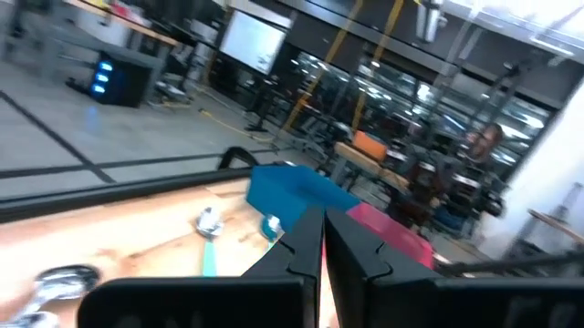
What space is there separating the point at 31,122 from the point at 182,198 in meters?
2.33

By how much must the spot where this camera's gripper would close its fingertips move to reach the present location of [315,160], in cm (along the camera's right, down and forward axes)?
(33.2, -12.0, 490.1)

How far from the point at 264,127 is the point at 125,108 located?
252.7cm

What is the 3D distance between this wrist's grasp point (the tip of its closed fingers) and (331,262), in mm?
22

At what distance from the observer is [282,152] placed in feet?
14.48

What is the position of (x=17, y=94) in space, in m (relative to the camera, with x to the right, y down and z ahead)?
(-2.219, -0.581, 2.341)

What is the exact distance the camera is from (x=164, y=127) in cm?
317.2

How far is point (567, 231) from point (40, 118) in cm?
522.1

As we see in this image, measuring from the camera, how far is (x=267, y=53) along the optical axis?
501.3cm

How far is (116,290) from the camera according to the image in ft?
0.12

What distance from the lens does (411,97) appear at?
4.41 m

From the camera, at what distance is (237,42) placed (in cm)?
519.0

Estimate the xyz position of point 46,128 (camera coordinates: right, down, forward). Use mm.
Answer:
(-1770, -269, 2076)

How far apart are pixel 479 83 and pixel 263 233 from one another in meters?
4.64

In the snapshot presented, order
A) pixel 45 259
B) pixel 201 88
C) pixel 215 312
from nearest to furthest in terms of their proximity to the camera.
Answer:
pixel 215 312
pixel 45 259
pixel 201 88

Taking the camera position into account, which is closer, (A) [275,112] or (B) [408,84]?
(B) [408,84]

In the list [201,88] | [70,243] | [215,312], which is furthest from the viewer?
[201,88]

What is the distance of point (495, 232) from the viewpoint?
401.8 centimetres

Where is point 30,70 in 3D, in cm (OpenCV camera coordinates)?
(-258.6, -94.1, 285.8)

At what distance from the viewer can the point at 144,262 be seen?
0.33 m

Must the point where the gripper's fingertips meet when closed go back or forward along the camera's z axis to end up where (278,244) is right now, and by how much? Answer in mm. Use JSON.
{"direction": "back", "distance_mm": 36}

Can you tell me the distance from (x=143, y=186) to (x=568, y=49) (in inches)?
190.69

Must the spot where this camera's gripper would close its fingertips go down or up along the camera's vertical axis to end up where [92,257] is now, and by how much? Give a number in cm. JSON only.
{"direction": "down", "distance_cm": 7.6}

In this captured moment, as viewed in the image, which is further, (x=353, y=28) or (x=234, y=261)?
(x=353, y=28)

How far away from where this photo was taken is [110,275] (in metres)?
0.30

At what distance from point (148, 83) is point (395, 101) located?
3373mm

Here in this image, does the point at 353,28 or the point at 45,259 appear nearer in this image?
the point at 45,259
